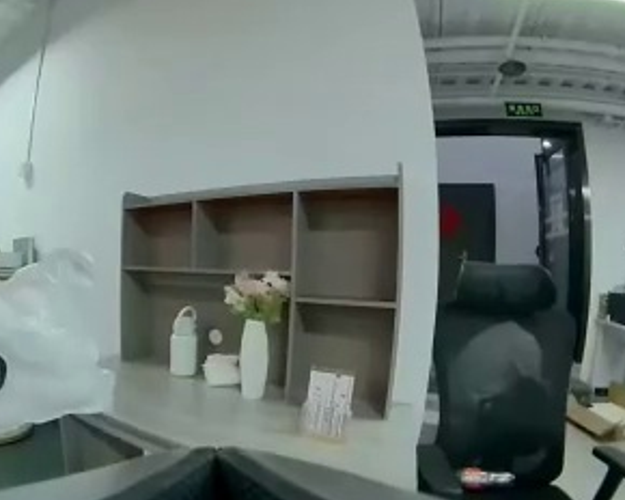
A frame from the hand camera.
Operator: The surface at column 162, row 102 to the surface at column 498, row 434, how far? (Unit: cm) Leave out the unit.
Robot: 166.4
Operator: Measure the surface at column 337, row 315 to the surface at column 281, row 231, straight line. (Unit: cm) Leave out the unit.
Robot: 29.1
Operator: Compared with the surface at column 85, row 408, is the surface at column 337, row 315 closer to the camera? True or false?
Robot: false
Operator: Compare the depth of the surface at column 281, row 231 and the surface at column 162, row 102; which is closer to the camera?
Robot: surface at column 281, row 231
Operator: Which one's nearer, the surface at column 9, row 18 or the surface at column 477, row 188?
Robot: surface at column 9, row 18
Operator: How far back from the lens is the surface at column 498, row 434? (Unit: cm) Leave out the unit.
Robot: 94.3
